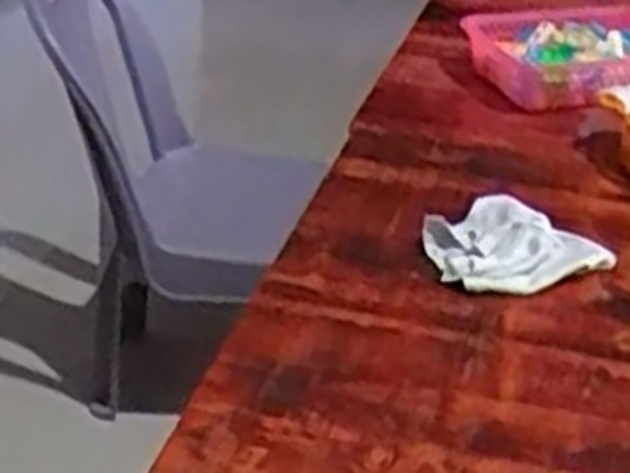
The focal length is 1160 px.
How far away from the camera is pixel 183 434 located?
95.6 cm

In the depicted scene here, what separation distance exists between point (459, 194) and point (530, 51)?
428 millimetres

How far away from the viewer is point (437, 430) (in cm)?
97.4

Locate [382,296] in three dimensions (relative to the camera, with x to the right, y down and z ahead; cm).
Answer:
(6.7, 6.0, 116.4)

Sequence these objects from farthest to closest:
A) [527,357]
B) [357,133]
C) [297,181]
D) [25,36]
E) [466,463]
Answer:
1. [25,36]
2. [297,181]
3. [357,133]
4. [527,357]
5. [466,463]

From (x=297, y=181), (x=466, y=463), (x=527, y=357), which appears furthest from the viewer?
(x=297, y=181)

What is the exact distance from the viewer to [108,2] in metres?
1.724

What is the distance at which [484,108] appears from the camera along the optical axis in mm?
1610

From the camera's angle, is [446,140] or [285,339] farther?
[446,140]

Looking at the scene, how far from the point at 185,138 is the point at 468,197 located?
2.017 ft

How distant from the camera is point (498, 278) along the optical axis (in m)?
1.178

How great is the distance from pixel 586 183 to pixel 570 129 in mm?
141

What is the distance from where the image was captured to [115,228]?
154.3cm

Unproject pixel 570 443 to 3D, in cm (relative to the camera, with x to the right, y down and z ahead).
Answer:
(21.7, 17.6, 97.0)

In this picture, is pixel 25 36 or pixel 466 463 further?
pixel 25 36

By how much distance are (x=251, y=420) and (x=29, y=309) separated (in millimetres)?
1222

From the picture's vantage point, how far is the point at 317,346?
109.7cm

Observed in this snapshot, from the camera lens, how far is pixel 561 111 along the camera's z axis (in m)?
1.522

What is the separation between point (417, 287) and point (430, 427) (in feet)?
0.750

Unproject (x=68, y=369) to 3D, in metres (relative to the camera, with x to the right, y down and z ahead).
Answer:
(-0.387, 0.211, 1.863)

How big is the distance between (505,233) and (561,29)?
601 millimetres

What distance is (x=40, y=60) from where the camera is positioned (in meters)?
2.386

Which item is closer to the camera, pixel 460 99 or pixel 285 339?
pixel 285 339
